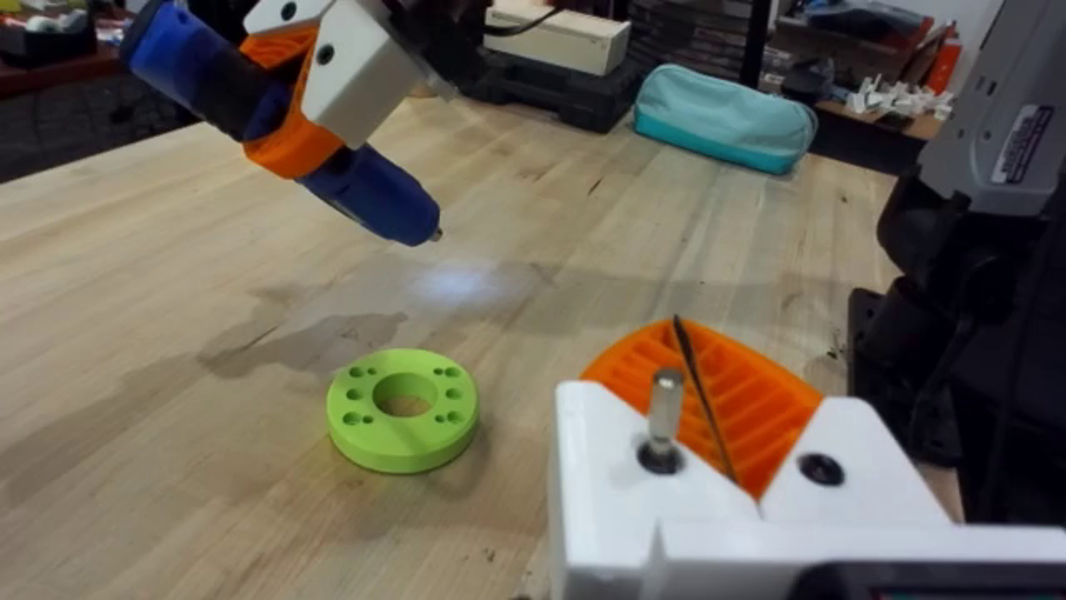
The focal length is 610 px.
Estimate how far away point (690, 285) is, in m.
0.540
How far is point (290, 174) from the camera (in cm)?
28.0
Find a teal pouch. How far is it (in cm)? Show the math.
Location: (725, 117)
Edges: (638, 94), (808, 146)
Size in the image = sqrt((808 - 638)**2 + (146 - 94)**2) = 178 px
Real size ~ 23.4 cm
Depth = focal length * real size / size in the image = 610 * 23.4 / 178 = 80.2 cm
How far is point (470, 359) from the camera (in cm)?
41.9
